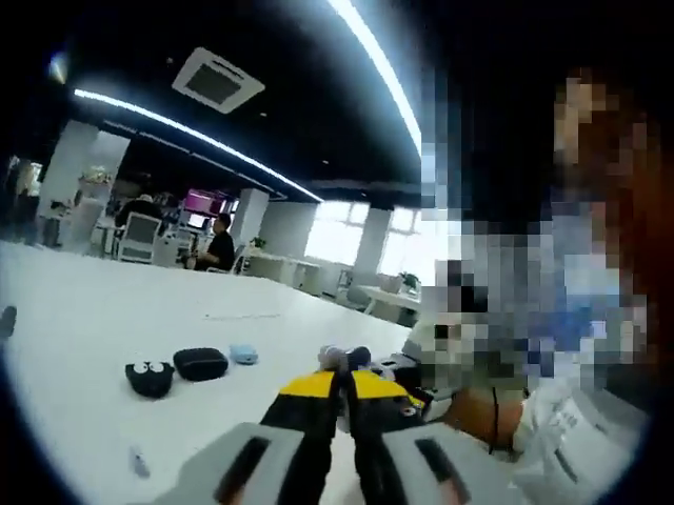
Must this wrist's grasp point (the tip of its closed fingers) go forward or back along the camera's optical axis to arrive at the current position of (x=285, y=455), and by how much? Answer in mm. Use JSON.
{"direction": "back", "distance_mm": 80}

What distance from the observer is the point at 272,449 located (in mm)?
46

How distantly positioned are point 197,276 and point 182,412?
2.330ft

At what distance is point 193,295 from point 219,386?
393 millimetres

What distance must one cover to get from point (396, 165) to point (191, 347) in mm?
3650

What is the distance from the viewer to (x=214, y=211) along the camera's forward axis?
2713mm

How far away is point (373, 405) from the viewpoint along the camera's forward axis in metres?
0.075

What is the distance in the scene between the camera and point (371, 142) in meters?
2.766

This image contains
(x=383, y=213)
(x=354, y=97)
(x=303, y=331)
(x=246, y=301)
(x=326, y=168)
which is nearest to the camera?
(x=303, y=331)

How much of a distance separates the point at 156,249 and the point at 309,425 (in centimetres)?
286.8

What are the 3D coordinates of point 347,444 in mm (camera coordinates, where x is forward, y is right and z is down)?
(163, 5, 169)

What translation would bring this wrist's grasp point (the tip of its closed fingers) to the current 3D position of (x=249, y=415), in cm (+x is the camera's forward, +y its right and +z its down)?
(4.8, -9.0, 9.7)

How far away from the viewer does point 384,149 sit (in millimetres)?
2883

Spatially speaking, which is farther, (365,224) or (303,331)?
(365,224)

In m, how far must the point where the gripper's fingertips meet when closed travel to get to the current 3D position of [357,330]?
0.478

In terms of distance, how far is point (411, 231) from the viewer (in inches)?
184.81

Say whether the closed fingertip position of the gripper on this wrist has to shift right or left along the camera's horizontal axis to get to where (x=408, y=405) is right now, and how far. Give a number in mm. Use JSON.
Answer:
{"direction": "right", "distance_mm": 29}

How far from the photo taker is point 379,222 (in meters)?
5.011

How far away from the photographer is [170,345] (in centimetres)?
23.3

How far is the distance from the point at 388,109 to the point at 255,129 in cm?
199.2

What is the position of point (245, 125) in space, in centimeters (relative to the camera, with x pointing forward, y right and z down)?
(259.7, -142.8, -212.2)

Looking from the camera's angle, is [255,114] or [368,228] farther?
[368,228]

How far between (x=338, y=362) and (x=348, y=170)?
4130mm

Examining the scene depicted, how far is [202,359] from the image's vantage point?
0.697ft

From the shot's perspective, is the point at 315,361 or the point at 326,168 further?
the point at 326,168

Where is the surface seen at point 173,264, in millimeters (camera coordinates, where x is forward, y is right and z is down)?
(2330, -2230, -42)

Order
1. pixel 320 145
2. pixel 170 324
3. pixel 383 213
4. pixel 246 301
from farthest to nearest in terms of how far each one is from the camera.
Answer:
pixel 383 213 > pixel 320 145 > pixel 246 301 > pixel 170 324
